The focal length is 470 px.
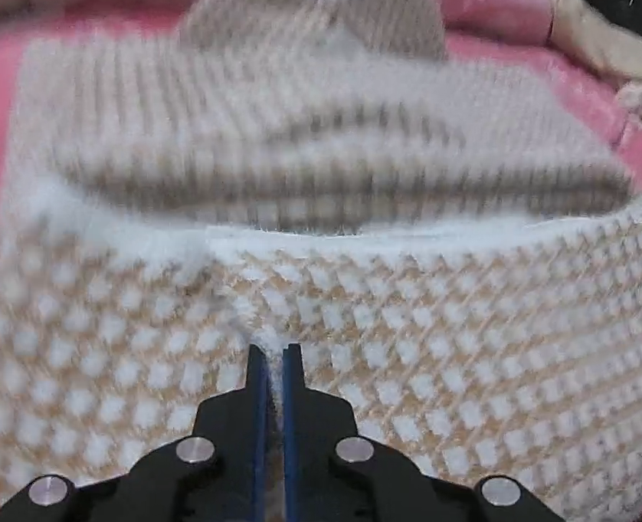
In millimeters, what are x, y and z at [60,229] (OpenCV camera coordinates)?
(-90, -11, 145)

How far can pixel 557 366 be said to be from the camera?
0.153 metres

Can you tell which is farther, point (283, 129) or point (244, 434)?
point (283, 129)

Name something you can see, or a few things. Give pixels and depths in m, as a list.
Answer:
- houndstooth sweater (425, 369): 0.141 m

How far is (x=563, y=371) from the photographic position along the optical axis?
15.2 cm

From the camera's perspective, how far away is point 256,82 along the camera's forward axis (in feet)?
0.908

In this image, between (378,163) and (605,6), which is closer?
(378,163)

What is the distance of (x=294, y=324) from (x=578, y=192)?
0.774ft

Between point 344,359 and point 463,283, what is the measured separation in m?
0.059

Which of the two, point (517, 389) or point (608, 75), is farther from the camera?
point (608, 75)

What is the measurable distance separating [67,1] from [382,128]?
0.422m

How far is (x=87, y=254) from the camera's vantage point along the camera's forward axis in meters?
0.143

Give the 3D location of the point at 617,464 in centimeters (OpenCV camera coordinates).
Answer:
(10.8, 7.2, 13.3)

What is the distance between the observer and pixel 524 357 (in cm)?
15.2

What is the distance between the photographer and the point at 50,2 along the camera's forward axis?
41.4cm

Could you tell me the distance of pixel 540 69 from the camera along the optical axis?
0.539 meters

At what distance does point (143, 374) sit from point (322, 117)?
6.79 inches

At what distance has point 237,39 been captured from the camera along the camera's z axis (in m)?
0.349
